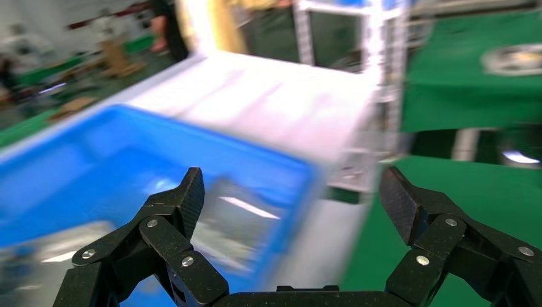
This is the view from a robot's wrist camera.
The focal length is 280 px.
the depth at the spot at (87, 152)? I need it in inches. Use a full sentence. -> The distance from the camera to the spot at (87, 152) is 17.8in.
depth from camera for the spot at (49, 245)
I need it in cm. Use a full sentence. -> From where the picture was taken, the spot at (49, 245) is about 35.3cm away.
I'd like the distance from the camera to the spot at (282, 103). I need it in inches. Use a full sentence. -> From the lens, the spot at (282, 103) is about 23.0in away.
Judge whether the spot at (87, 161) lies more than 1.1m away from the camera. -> no
